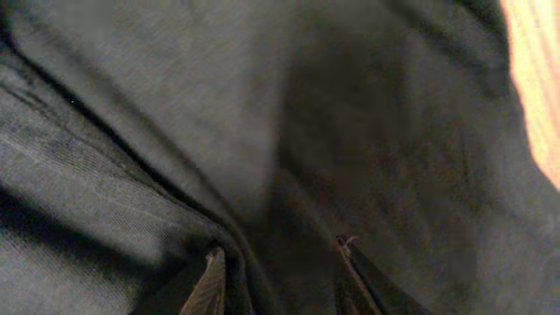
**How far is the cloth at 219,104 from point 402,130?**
~8.3 cm

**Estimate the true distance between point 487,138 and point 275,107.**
~12.0 cm

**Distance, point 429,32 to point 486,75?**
~4.3 cm

